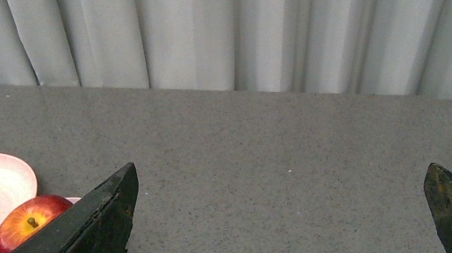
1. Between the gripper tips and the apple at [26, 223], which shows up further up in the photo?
the gripper tips
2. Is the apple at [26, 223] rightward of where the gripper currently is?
no
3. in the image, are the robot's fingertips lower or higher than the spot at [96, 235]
higher
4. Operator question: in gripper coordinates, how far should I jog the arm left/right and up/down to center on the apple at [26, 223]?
left by 199 mm, down by 179 mm
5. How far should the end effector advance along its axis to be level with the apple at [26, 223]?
roughly 127 mm
